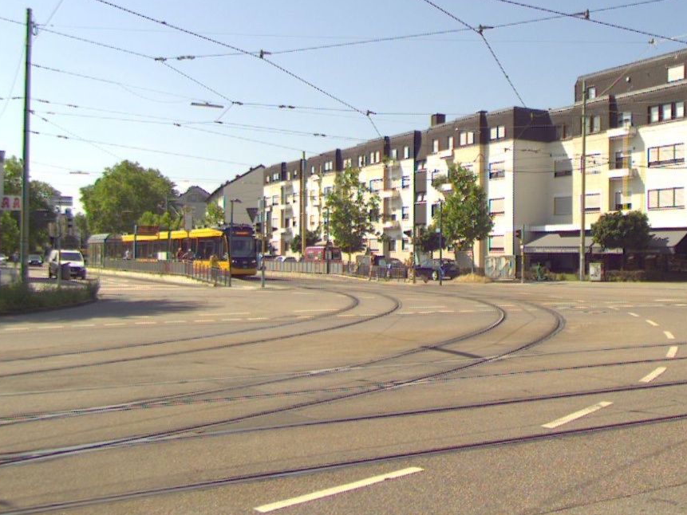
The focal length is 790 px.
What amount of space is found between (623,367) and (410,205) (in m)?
61.6

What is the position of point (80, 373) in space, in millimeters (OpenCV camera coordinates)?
(-3294, 1404, 10089)

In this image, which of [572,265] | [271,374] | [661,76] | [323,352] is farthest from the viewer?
[661,76]

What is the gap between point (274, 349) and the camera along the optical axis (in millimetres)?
12215

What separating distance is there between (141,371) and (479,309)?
12339 millimetres

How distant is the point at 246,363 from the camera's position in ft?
36.1

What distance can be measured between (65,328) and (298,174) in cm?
6243

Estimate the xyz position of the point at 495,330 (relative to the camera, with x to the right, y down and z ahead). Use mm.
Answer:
(2993, 1375, 15396)

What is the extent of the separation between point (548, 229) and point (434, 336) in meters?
46.0

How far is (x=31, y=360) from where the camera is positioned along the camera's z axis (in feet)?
36.1

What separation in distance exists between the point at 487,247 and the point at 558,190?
6896 mm

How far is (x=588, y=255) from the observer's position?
47.9m

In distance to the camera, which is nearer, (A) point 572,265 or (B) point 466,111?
(A) point 572,265

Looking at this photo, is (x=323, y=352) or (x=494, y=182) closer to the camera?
(x=323, y=352)

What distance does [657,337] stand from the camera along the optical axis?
564 inches

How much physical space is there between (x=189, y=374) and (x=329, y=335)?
4.66 metres

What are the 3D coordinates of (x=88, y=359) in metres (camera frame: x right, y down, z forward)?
(-3.58, 1.38, 11.32)

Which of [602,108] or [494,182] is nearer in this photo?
[602,108]

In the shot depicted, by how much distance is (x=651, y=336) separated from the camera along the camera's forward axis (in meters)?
14.3

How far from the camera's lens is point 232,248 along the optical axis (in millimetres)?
50744

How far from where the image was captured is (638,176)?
2075 inches

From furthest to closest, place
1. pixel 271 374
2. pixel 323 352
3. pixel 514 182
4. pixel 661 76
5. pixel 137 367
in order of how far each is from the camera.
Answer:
pixel 514 182, pixel 661 76, pixel 323 352, pixel 137 367, pixel 271 374

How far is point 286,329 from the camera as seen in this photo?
51.0 feet
